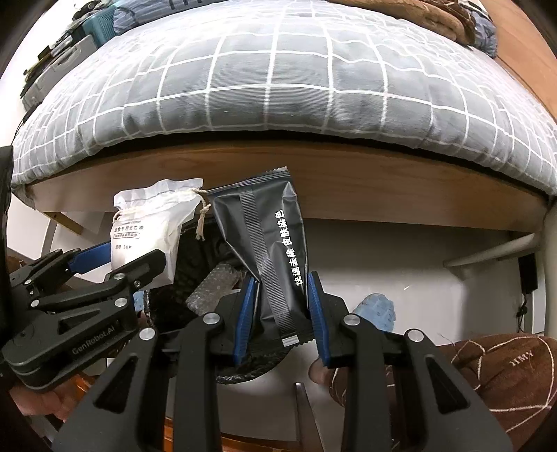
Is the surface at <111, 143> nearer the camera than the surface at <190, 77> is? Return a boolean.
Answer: false
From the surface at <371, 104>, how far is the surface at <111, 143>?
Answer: ~26.0cm
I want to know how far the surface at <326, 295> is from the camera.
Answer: Estimated at 9.9cm.
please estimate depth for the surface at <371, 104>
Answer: The camera is 14.3cm from the surface at <371, 104>.
